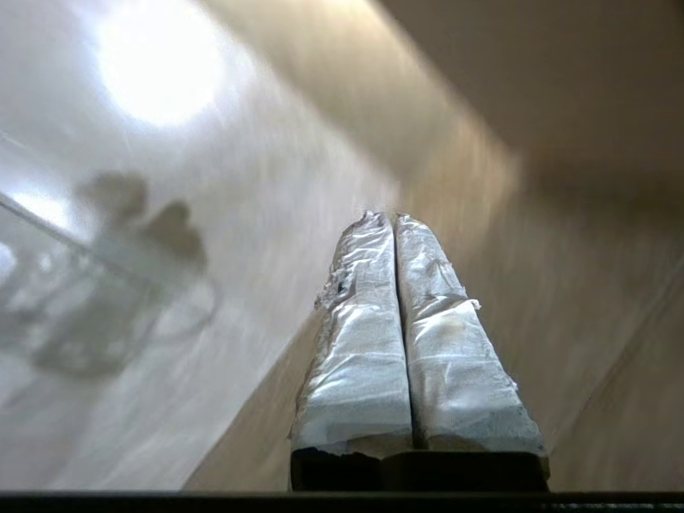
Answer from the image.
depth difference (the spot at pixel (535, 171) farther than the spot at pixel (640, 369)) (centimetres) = 20
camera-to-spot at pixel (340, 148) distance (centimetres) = 70
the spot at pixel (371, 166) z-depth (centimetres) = 73
